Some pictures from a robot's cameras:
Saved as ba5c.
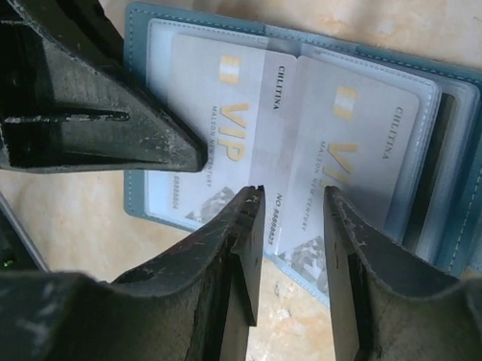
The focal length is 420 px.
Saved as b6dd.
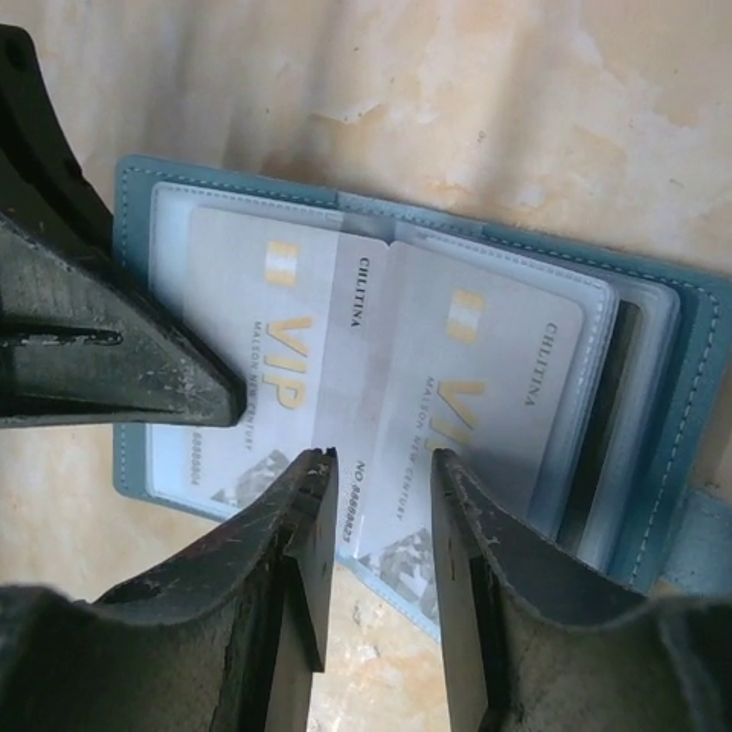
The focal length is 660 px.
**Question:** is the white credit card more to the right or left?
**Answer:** right

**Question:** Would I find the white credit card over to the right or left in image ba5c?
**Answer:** right

